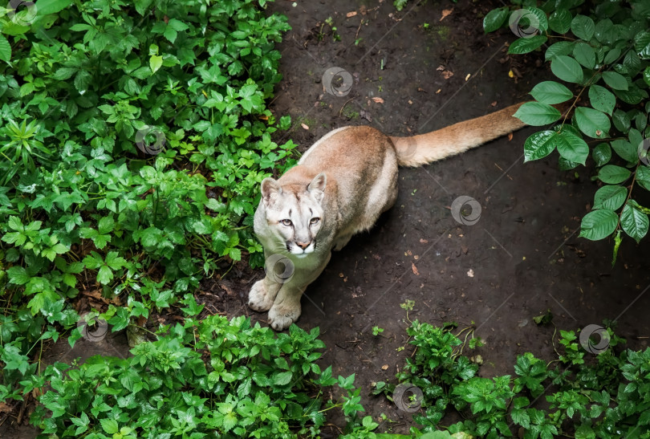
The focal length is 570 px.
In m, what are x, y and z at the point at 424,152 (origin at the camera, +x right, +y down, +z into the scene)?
(1.07, -0.72, 6.19)

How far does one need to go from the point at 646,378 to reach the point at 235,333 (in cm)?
341

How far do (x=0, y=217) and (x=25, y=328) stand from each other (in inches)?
41.6

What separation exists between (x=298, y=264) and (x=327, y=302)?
823 millimetres

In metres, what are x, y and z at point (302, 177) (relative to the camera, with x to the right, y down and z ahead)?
(-0.20, -0.38, 5.24)

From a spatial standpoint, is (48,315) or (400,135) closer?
(48,315)

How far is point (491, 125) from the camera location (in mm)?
6105

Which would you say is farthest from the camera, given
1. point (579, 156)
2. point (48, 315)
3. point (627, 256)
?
point (627, 256)

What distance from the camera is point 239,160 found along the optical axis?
5.83m

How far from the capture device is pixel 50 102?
5.52 metres

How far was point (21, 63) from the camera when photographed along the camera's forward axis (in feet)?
18.5

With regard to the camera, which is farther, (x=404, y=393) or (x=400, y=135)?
(x=400, y=135)

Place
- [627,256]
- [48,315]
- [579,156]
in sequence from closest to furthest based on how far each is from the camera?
1. [579,156]
2. [48,315]
3. [627,256]

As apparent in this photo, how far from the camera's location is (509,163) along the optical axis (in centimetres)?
636

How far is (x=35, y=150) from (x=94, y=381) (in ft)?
7.94

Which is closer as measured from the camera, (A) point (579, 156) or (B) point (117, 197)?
(A) point (579, 156)

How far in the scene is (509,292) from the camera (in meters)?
5.90

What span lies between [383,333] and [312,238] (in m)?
1.51

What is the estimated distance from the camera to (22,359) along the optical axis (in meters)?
4.67

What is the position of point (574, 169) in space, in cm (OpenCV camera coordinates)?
(273, -54, 626)

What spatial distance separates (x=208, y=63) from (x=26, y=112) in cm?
192

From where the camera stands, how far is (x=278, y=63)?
6.77 m

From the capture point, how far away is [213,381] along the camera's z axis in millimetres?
4691
